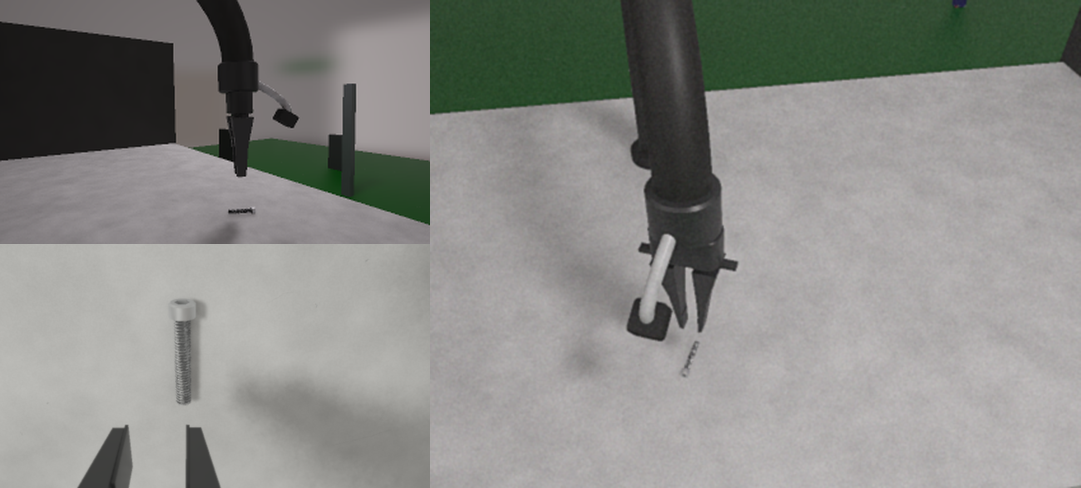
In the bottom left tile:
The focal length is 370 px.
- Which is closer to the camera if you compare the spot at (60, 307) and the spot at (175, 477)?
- The spot at (60, 307).
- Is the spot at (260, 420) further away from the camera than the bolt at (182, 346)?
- Yes.
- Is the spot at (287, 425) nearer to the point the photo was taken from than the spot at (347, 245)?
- No.
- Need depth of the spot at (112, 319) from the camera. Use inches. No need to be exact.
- 7 inches.
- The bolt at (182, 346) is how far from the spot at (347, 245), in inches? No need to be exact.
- 3 inches.
